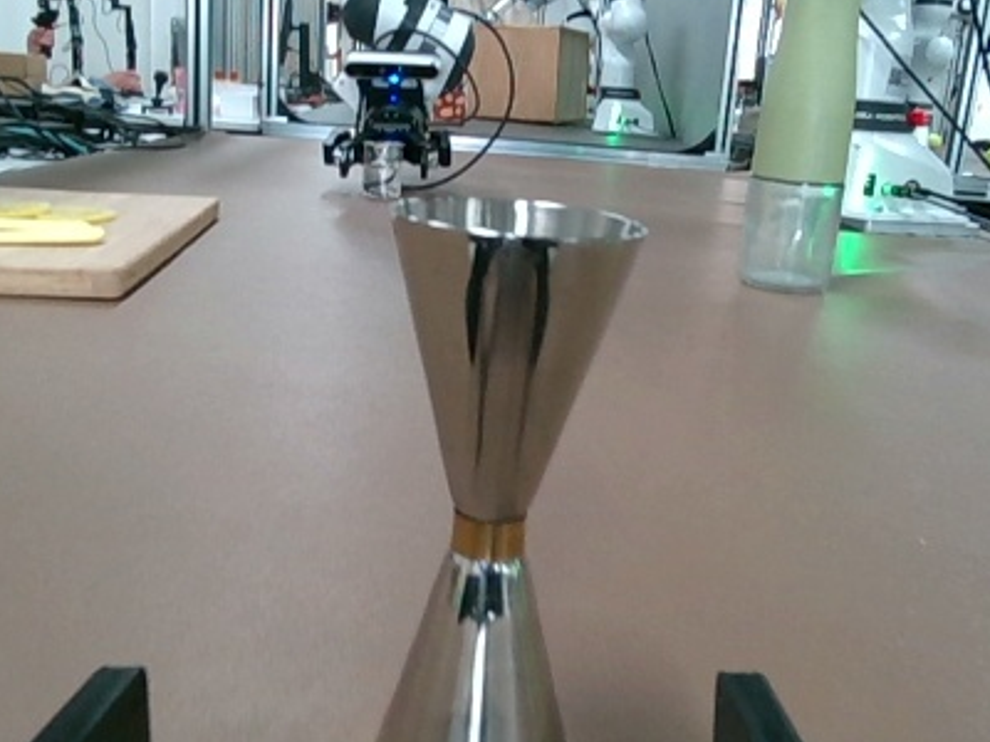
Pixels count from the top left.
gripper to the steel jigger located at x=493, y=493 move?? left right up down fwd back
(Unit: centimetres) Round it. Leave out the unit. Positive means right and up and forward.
[1, 3, 2]

